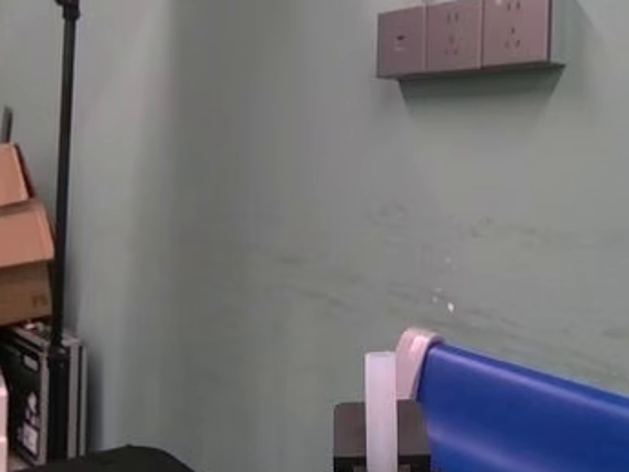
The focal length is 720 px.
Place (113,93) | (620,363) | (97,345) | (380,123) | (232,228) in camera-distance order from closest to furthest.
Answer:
(620,363) < (380,123) < (232,228) < (113,93) < (97,345)

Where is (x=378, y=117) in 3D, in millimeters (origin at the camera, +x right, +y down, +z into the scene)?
(88, -165, 982)

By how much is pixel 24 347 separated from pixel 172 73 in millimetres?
782

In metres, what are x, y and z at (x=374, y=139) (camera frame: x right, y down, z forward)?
(0.084, -0.136, 0.991)

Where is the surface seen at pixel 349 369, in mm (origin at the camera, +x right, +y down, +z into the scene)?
(51, 190, 1058)

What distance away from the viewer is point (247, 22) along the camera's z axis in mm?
1219

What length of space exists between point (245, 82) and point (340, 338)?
47.2 centimetres

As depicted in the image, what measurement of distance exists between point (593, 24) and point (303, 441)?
2.475 feet

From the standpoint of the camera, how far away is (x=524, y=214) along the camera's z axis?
2.659 feet

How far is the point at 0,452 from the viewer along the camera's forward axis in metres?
1.69

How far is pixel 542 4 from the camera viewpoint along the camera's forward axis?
2.403ft

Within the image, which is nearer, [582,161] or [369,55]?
[582,161]

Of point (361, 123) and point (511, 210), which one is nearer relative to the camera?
point (511, 210)

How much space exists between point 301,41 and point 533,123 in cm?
44.6

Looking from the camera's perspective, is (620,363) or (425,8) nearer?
(620,363)

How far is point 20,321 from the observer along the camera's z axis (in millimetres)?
1841

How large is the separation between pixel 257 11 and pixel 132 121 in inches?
20.07

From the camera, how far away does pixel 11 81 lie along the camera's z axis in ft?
7.47

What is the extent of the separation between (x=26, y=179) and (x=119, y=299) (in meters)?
0.44

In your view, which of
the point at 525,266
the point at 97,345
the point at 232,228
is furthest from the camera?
the point at 97,345

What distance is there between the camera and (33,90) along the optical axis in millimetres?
2129

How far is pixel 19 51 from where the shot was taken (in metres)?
2.22

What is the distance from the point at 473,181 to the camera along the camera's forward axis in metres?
0.86
